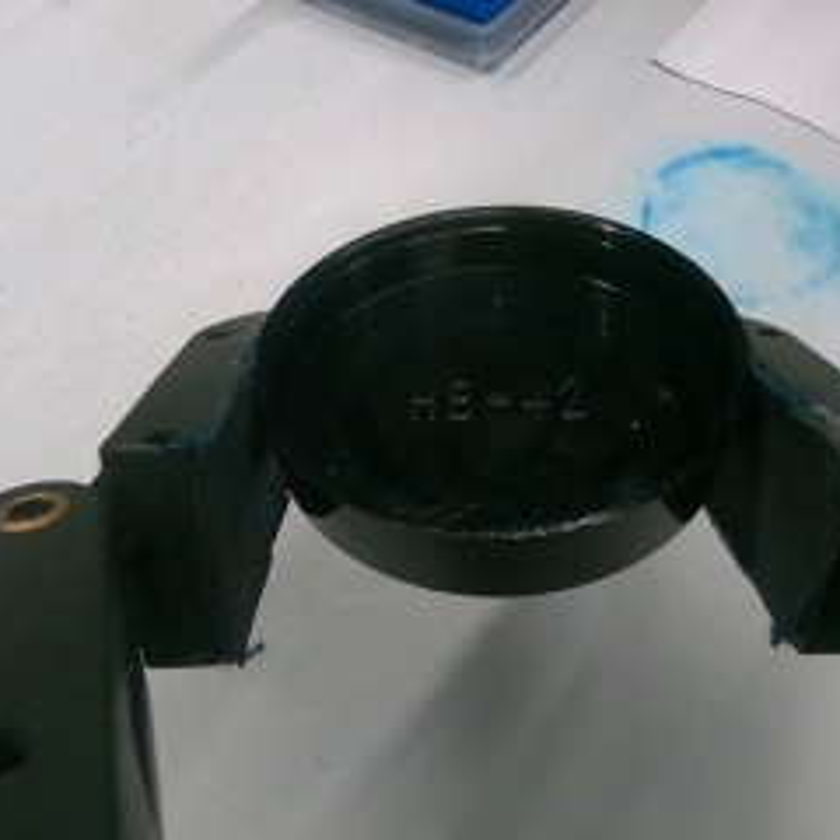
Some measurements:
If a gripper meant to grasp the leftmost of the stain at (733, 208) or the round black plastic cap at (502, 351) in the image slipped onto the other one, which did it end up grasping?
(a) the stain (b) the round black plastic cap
a
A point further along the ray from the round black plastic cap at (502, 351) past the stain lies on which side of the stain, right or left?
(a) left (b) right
b
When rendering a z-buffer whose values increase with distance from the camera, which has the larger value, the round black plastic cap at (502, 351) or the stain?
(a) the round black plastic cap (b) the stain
b
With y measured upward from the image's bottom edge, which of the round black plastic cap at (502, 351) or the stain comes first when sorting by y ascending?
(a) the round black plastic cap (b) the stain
a
